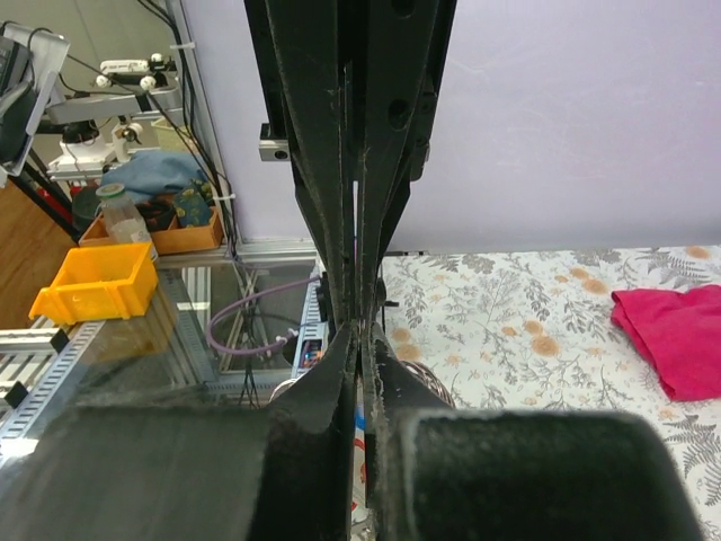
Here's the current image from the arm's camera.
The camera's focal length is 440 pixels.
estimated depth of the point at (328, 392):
8.7 centimetres
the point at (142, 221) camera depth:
80.4 centimetres
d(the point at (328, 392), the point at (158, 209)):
92.8 centimetres
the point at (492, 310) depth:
70.6 centimetres
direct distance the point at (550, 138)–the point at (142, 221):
74.9 centimetres
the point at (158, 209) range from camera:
90.0 centimetres
